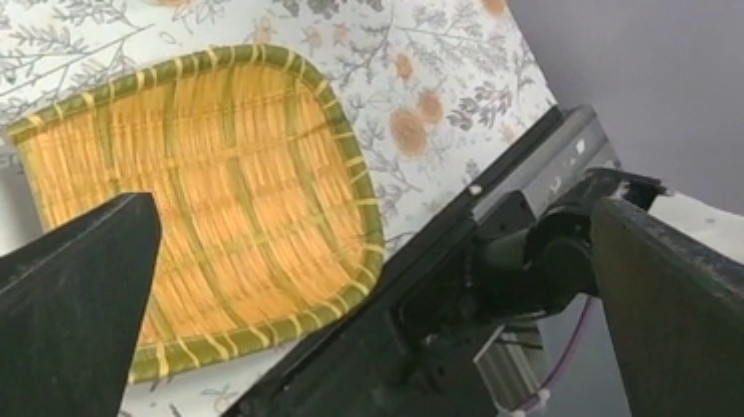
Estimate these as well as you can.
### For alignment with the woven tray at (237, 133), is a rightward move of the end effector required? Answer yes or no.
no

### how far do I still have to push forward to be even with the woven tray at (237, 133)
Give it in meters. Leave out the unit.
0.212

